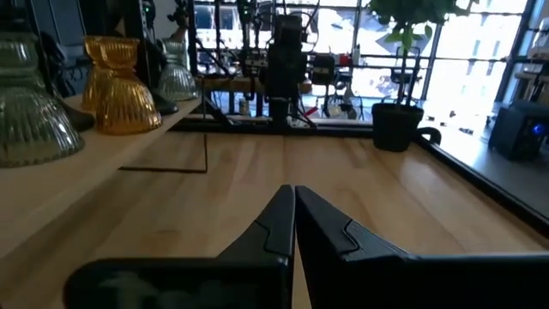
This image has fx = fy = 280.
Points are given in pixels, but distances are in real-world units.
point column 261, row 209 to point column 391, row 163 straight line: 34 cm.
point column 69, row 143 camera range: 23 cm.
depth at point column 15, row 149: 21 cm.
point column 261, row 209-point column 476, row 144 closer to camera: Point column 261, row 209.
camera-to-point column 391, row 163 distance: 61 cm.
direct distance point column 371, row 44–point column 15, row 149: 404 cm.
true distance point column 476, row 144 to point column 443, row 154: 317 cm.
